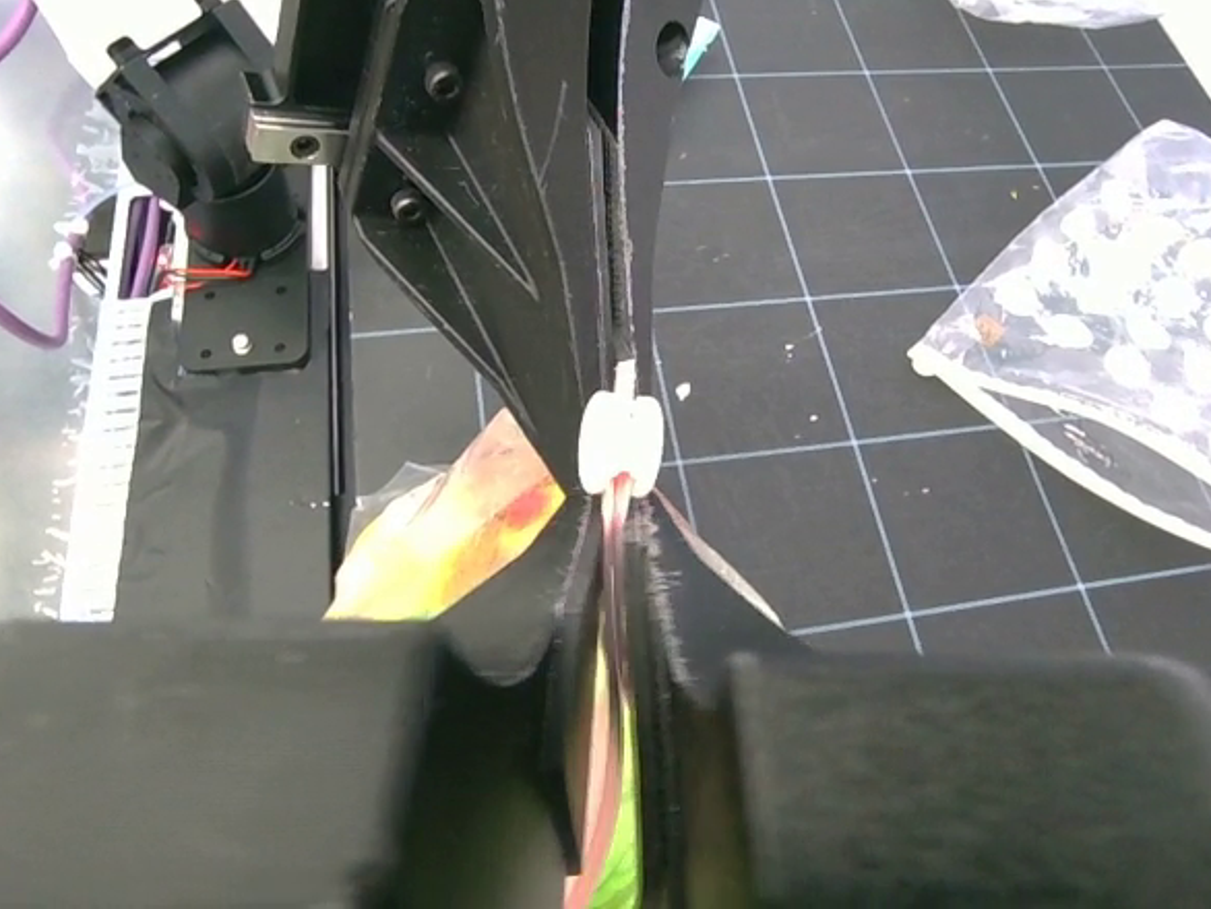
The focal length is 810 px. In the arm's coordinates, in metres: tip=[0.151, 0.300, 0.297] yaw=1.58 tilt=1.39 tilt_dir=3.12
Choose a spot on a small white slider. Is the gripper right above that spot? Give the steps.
Small white slider: at (623, 443)
Where the gripper would land: (610, 509)
Offset right in the picture ≈ 0.000 m
Offset up in the picture ≈ 0.003 m
Picture right, in the arm's axes = (cos(yaw), sin(yaw)) = (cos(1.58), sin(1.58)) = (-0.009, 1.000)
Picture up, in the arm's axes = (-sin(yaw), cos(yaw)) = (-1.000, -0.009)
Move = offset right × picture right + offset up × picture up = 0.000 × (-0.009, 1.000) + 0.003 × (-1.000, -0.009) = (-0.003, 0.000) m
New position = tip + move = (0.151, 0.300) + (-0.003, 0.000) = (0.148, 0.300) m
Distance to move = √((-0.003)² + 0.000²) = 0.003 m
Lined up (within 0.02 m)? 0.003 < 0.02, so yes
